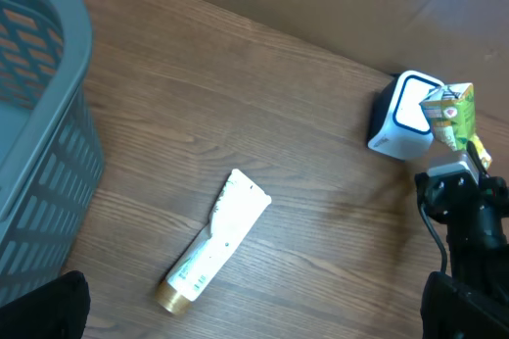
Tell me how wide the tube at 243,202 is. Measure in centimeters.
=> 5.5 cm
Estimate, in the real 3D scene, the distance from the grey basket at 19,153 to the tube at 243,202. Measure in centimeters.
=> 30.4 cm
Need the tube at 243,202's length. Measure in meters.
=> 0.206 m
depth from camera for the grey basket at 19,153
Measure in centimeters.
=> 19.4 cm
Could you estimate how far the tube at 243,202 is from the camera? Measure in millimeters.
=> 463 mm
